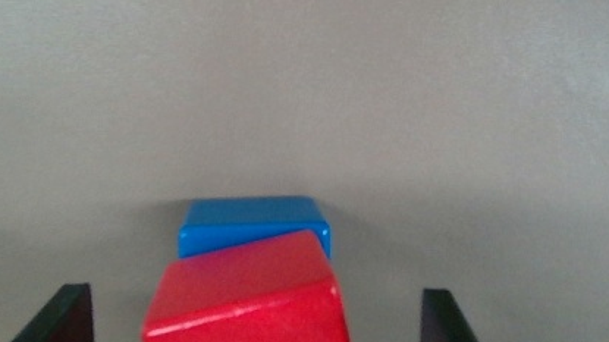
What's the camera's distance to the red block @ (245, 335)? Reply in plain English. The camera depth at the red block @ (245, 335) is 0.138 metres.
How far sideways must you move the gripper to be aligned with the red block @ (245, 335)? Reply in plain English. The lateral move that lines the hand up with the red block @ (245, 335) is 0.003 metres to the left.
